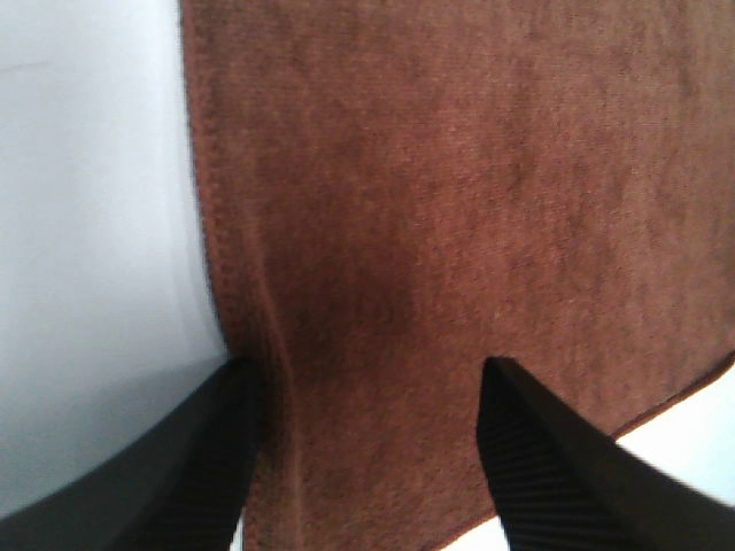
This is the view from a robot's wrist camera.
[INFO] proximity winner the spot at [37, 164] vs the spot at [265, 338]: spot at [37, 164]
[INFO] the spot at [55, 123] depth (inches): 4
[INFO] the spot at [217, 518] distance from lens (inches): 4
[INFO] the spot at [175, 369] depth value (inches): 4
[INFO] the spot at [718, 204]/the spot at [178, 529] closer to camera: spot at [178, 529]
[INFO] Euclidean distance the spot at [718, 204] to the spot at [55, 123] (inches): 11
